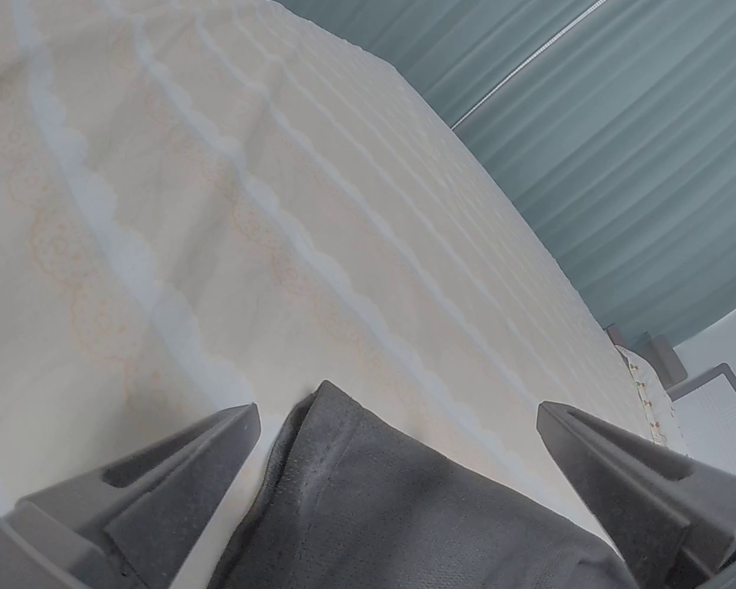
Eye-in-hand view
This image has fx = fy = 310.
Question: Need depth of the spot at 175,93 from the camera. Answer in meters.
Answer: 0.138

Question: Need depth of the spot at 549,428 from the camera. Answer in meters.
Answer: 0.083

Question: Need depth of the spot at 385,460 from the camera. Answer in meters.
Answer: 0.111

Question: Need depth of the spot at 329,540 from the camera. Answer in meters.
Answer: 0.083

